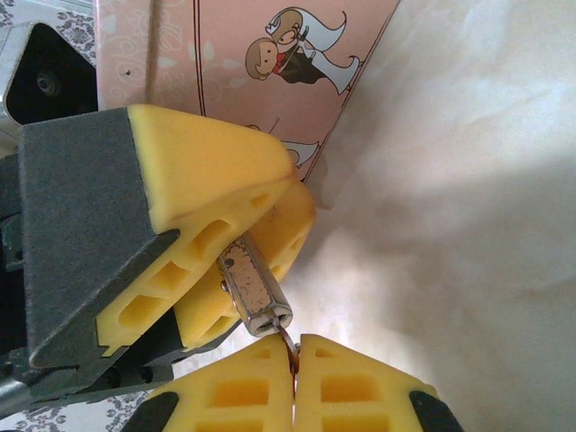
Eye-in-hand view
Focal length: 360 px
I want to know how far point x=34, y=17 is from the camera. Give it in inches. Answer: 24.7 in
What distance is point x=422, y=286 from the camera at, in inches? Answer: 3.7 in
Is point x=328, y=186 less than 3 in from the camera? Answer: no
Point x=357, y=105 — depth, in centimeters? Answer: 12.8 cm
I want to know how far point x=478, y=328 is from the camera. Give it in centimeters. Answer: 7.7 cm
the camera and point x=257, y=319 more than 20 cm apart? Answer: no
